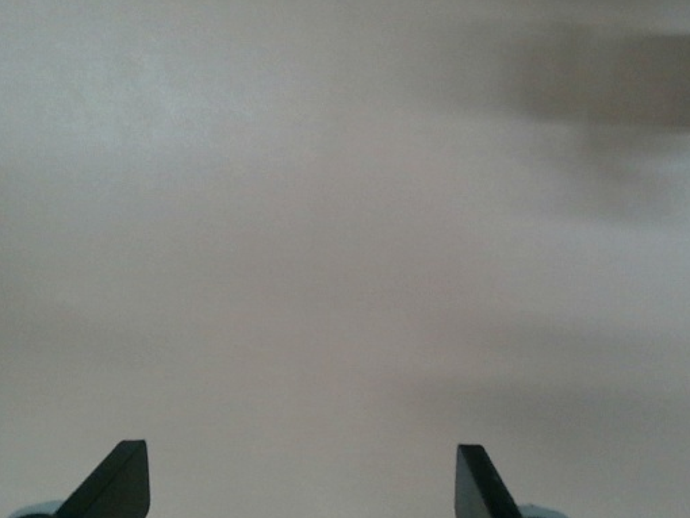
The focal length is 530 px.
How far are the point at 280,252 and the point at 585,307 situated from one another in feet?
1.118

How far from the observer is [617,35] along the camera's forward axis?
53.6 cm

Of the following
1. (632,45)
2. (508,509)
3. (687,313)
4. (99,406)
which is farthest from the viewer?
(99,406)

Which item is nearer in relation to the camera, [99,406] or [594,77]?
[594,77]

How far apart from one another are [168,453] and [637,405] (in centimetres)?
54.7

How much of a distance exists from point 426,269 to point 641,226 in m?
0.235

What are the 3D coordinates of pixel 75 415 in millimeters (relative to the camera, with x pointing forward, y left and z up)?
(612, 321, -187)

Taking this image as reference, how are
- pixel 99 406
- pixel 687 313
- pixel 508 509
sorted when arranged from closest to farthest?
pixel 508 509 → pixel 687 313 → pixel 99 406

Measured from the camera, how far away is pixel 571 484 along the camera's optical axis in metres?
0.604

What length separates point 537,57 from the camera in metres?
0.541

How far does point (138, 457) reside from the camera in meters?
0.144

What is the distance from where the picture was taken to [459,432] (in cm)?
60.0

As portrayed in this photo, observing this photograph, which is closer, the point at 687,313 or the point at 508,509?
the point at 508,509

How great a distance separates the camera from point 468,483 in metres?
0.131

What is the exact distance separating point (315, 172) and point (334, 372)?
225 millimetres

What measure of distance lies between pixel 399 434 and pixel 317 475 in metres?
0.110

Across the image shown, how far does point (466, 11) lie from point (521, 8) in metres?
0.056

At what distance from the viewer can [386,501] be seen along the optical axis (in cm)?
61.4

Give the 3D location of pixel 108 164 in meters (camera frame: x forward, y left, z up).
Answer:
(0.571, 0.259, 0.104)

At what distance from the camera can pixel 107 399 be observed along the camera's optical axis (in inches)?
23.94

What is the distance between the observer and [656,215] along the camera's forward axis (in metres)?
0.559

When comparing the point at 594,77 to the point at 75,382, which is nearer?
the point at 594,77

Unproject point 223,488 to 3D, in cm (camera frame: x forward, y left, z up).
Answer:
(61.9, 14.5, -27.6)
